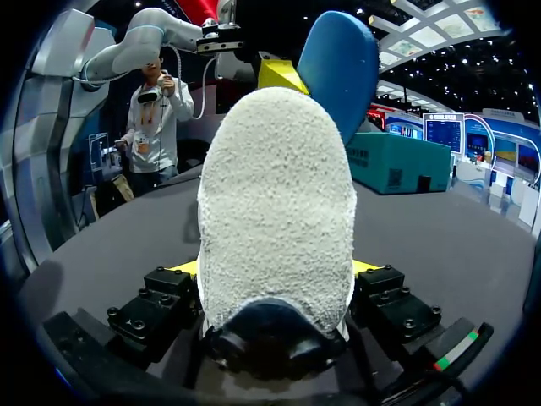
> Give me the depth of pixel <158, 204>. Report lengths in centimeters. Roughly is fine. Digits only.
33
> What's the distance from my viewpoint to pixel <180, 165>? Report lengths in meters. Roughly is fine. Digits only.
2.45
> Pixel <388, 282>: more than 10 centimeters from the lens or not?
no
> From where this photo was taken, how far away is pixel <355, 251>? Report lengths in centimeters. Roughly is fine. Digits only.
18
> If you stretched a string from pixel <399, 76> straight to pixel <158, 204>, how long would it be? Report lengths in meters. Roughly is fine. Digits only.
8.11
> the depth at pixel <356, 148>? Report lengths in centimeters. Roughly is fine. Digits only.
47
